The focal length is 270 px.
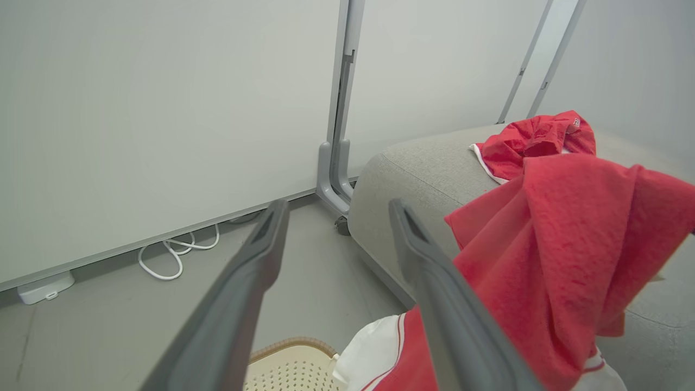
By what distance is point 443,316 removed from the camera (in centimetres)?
6.1

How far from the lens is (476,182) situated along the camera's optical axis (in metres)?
0.456

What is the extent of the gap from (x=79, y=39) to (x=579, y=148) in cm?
83.4

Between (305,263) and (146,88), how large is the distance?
0.529m

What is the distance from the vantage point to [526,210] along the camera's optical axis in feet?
0.601

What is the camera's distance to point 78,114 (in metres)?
0.438

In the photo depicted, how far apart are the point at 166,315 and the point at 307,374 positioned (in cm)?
35.1

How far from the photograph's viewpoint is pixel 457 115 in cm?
118.3

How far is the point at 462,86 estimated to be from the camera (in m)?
1.094

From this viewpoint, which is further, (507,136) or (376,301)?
(376,301)

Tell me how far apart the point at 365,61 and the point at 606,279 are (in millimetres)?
755

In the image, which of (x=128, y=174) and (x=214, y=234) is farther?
(x=214, y=234)

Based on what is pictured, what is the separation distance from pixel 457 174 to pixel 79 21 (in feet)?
2.201

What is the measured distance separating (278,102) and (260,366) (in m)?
0.556

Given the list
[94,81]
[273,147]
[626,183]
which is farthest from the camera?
[273,147]

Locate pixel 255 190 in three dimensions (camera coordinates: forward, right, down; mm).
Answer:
(747, -260, 5)

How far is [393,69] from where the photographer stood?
839 millimetres

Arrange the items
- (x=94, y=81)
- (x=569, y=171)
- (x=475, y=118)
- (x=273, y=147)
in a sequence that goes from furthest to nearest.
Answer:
(x=475, y=118), (x=273, y=147), (x=94, y=81), (x=569, y=171)

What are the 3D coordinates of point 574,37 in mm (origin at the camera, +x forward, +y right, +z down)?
(1113, 1002, -670)

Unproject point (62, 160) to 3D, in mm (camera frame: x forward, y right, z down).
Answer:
(451, -515, -51)

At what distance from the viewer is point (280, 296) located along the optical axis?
2.053 ft

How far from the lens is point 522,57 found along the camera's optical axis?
4.049 ft

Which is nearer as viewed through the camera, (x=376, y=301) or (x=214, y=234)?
(x=376, y=301)
